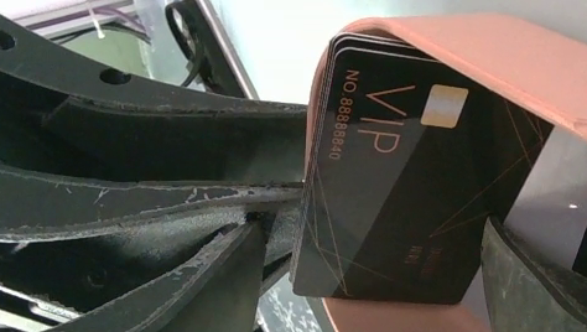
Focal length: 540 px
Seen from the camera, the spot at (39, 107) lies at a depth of 174 millimeters.
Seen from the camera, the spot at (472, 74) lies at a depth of 89 millimeters.
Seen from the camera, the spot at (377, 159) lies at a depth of 127 millimeters.
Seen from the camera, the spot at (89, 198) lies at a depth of 148 millimeters.
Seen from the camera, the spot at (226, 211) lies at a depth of 144 millimeters.
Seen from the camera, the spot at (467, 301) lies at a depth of 156 millimeters.
